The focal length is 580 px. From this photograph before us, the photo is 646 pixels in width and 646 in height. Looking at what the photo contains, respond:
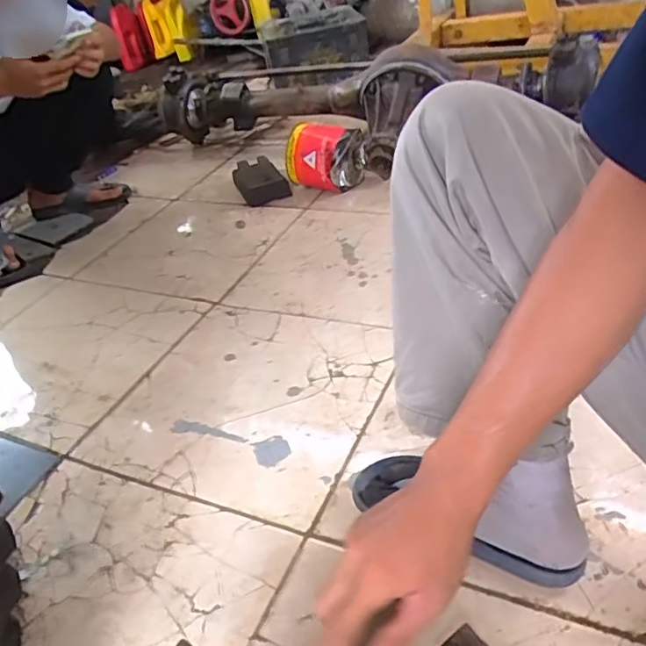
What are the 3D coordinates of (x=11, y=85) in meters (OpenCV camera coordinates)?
(-0.554, -0.423, 1.037)

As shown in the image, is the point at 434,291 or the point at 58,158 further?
the point at 58,158

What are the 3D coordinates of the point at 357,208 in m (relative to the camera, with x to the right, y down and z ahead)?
(0.086, -0.284, 1.444)

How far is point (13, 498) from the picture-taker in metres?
0.795

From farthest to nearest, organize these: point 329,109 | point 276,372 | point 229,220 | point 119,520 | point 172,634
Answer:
point 329,109, point 229,220, point 276,372, point 119,520, point 172,634

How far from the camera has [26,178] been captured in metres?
1.397

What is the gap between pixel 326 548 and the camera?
0.679 metres

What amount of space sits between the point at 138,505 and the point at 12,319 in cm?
59.6

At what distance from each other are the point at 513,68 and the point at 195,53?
66.98 inches

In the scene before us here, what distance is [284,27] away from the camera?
2.301 metres

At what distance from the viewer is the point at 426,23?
1.838 metres

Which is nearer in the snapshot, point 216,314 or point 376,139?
point 216,314

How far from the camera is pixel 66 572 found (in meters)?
0.703

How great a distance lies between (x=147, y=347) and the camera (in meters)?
1.055

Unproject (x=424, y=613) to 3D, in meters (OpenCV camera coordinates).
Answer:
(0.066, 0.190, 0.380)

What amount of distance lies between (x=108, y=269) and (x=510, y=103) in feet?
3.437

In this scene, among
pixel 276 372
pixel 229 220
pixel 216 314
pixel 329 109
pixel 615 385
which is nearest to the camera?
pixel 615 385

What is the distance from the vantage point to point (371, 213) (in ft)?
4.543

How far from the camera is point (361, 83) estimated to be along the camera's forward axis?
160.0 cm

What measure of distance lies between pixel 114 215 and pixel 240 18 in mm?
1453

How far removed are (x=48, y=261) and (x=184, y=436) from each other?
0.734 metres

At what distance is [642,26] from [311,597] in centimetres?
58.2
